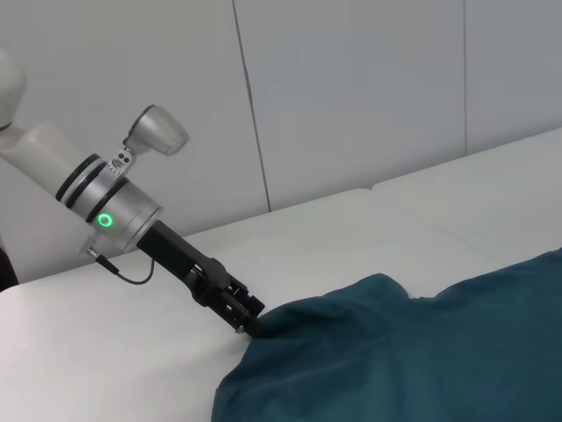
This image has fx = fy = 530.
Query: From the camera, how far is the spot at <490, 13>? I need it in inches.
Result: About 34.5 in.
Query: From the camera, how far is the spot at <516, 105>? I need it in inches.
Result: About 38.3 in.
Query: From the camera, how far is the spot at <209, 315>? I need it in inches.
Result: About 24.6 in.
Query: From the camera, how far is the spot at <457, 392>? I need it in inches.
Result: About 17.8 in.
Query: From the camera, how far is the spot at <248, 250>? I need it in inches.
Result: About 30.0 in.
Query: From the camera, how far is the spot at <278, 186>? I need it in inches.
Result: About 34.5 in.
